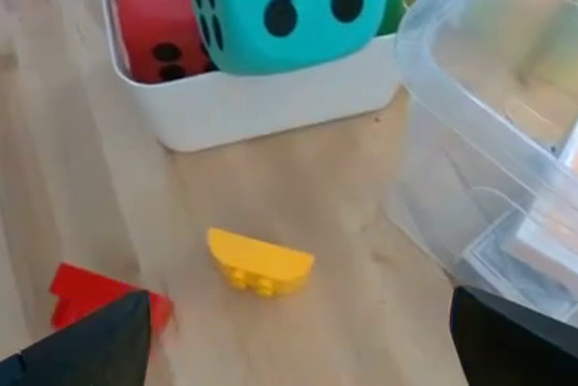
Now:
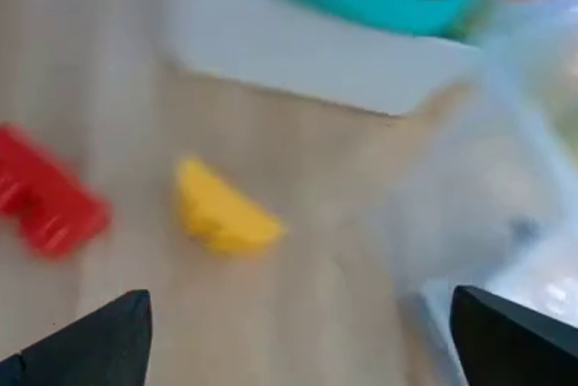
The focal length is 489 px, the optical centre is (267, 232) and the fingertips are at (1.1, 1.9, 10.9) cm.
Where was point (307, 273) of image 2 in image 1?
[352, 282]
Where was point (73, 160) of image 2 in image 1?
[125, 270]
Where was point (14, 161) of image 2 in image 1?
[78, 293]
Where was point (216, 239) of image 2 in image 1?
[260, 287]
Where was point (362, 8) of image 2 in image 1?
[296, 55]
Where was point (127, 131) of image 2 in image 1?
[157, 227]
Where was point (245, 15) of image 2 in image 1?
[207, 96]
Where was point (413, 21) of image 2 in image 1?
[346, 42]
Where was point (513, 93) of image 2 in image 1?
[448, 81]
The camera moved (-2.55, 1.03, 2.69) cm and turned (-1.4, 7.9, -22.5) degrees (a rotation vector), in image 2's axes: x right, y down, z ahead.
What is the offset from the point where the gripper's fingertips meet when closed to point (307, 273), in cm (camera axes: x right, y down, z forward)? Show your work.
In image 1: (352, 282)
Lens distortion: small
Without the rotation = (352, 282) rotated by (1.4, -7.9, 22.5) degrees = (262, 285)
Disparity in x = 262 - 307 = -45 px
Pixels from centre = 262 - 267 = -5 px
Depth = (focal length × move right - pixels from centre × move ahead) / disparity = (489 × (-2.55) - (-5) × 2.69) / (-45) = (-1246.95 - (-13.45)) / (-45) = -1233.5 / (-45) = 27.4 cm
Right of the camera = (x - centre x) × depth / focal length = (307 - 267) × 27.4 / 489 = 2.2 cm
Down from the camera = (y - centre y) × depth / focal length = (273 - 232) × 27.4 / 489 = 2.3 cm
Offset = (right, down, depth) - fingertips = (2.2, 2.3, 27.4) - (1.1, 1.9, 10.9) = (1.1, 0.4, 16.5) cm
Between the fingers? no
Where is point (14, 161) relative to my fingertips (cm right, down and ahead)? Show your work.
In image 1: (78, 293)
Lens distortion: small
Without the rotation = (78, 293) rotated by (1.4, -7.9, 22.5) degrees = (-10, 189)
Disparity in y = 189 - 161 = 28 px
Pixels from centre = 189 - 232 = -43 px
Depth = (focal length × move down - pixels from centre × move ahead) / disparity = (489 × 1.03 - (-43) × 2.69) / 28 = (503.67 - (-115.67)) / 28 = 619.34 / 28 = 22.1 cm
Right of the camera = (x - centre x) × depth / focal length = (14 - 267) × 22.1 / 489 = -11.4 cm
Down from the camera = (y - centre y) × depth / focal length = (161 - 232) × 22.1 / 489 = -3.2 cm
Offset = (right, down, depth) - fingertips = (-11.4, -3.2, 22.1) - (1.1, 1.9, 10.9) = (-12.5, -5.1, 11.2) cm
Between the fingers? no
